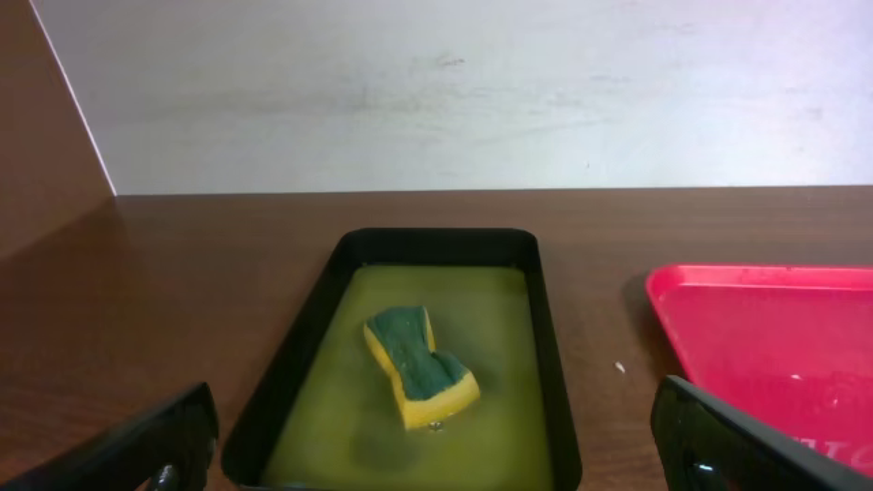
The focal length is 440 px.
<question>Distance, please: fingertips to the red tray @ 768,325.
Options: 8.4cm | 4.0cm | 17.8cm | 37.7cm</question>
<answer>37.7cm</answer>
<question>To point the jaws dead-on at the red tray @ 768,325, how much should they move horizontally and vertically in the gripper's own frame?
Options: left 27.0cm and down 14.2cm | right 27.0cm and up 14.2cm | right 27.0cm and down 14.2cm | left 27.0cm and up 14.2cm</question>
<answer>right 27.0cm and down 14.2cm</answer>
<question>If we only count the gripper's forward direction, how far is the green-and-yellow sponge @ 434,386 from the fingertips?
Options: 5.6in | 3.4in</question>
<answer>5.6in</answer>
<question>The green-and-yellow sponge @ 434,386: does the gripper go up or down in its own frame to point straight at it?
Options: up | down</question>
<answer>down</answer>
